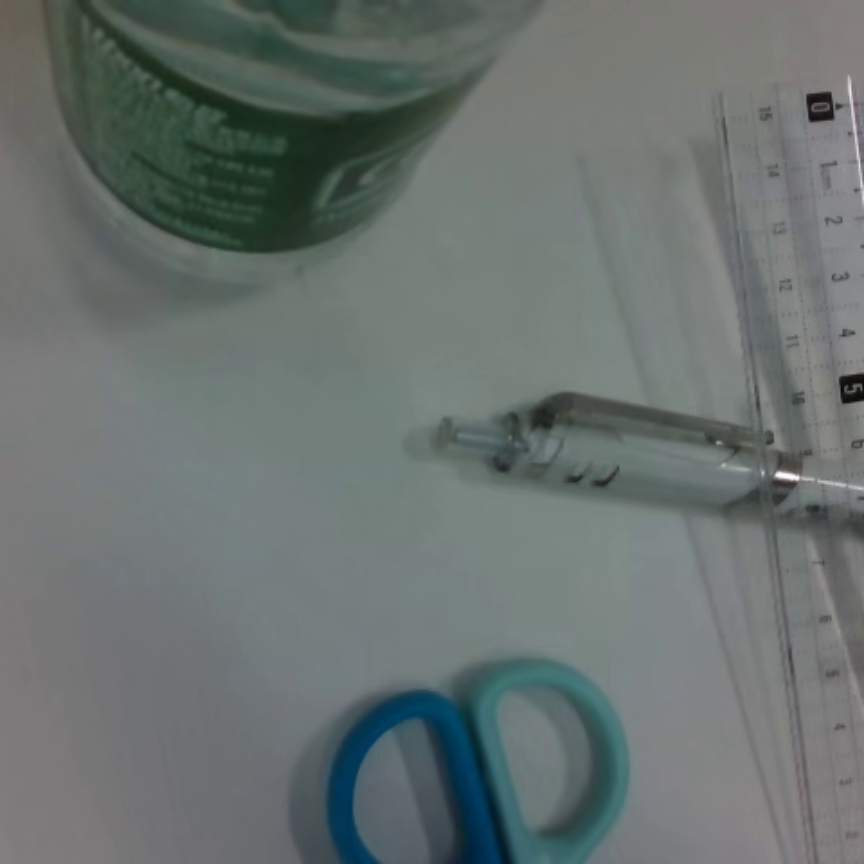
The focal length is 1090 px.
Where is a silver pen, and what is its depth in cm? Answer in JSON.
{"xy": [666, 461], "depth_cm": 19.4}
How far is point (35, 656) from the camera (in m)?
0.180
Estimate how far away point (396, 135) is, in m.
0.128
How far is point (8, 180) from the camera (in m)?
0.186
